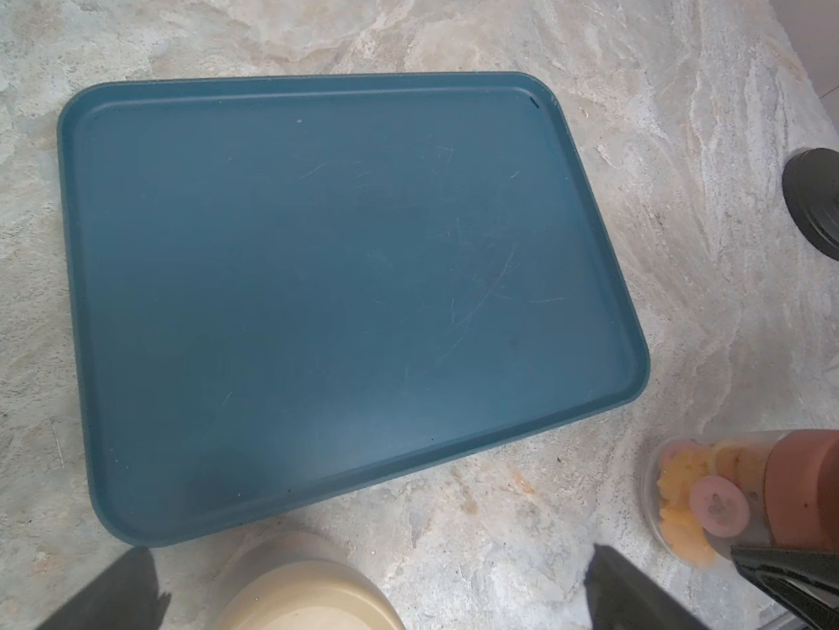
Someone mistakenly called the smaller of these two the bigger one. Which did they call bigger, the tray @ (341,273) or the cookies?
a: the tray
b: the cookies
b

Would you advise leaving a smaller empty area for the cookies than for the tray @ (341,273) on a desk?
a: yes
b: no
a

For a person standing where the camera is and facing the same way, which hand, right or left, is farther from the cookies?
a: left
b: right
a

